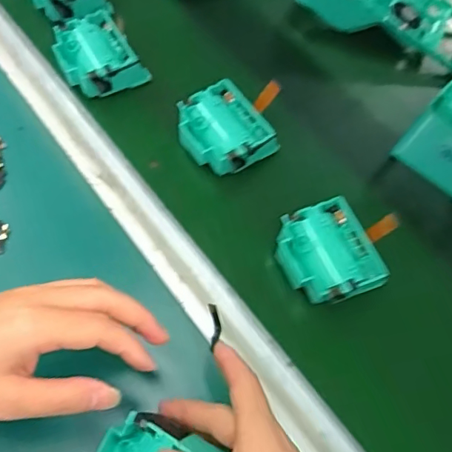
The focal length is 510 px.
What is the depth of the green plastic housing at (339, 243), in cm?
41.1
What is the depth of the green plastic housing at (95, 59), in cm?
49.9
